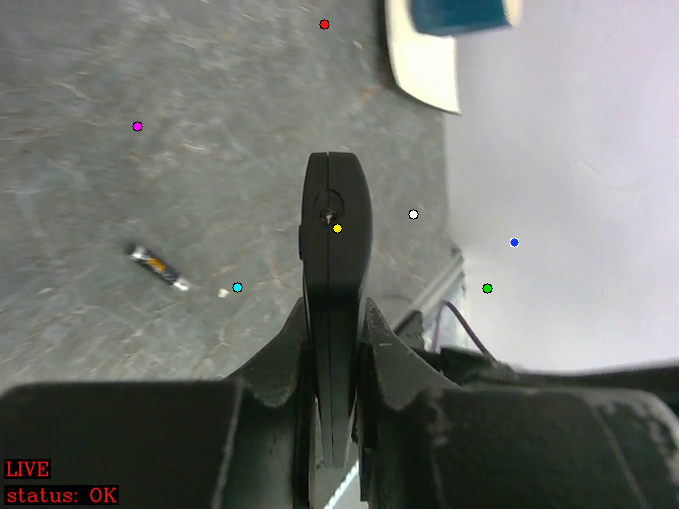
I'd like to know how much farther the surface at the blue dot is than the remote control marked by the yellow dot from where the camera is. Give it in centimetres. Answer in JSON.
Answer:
{"result_cm": 60.9}
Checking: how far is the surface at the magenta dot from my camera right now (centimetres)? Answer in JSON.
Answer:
{"result_cm": 23.7}
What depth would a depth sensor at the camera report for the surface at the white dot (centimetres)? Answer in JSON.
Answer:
{"result_cm": 56.3}
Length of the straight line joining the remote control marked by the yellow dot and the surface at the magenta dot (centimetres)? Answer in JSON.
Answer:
{"result_cm": 21.0}
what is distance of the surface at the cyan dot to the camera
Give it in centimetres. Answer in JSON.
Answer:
{"result_cm": 30.9}
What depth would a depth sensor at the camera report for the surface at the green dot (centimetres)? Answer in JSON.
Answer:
{"result_cm": 74.2}
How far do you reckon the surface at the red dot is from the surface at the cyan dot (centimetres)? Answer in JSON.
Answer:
{"result_cm": 24.9}
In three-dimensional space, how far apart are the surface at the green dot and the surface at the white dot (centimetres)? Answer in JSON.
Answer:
{"result_cm": 26.8}
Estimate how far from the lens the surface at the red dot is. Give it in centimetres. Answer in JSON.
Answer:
{"result_cm": 37.3}
